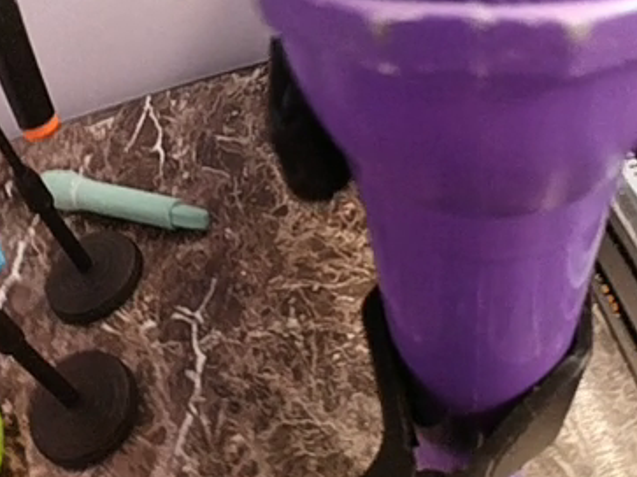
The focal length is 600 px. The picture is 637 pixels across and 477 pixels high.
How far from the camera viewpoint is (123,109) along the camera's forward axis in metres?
0.794

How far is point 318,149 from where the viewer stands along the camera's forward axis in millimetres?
71

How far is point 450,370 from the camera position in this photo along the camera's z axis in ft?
0.309

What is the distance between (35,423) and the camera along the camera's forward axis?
1.540ft

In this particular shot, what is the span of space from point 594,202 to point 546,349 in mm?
35

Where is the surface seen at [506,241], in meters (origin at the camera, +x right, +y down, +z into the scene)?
(0.021, 0.000, 0.064)

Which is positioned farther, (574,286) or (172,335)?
(172,335)

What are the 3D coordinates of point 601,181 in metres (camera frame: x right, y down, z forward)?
(0.029, -0.006, 0.058)

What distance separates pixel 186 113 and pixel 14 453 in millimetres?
459

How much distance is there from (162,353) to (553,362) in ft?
1.503

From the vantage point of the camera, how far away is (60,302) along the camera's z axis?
0.556 m

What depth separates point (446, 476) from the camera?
90mm

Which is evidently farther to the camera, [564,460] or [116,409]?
[116,409]

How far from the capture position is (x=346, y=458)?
414 millimetres

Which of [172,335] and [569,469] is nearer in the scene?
[569,469]

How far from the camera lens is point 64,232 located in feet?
1.741
